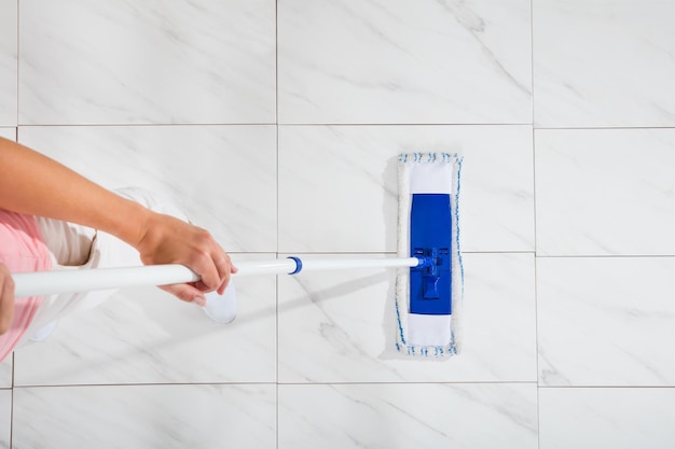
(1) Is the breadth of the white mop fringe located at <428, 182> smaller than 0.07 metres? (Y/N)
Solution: N
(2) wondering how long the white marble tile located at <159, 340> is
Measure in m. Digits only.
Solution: 0.61
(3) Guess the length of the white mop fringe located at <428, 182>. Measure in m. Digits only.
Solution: 0.46
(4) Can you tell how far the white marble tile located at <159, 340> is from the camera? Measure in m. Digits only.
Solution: 1.80
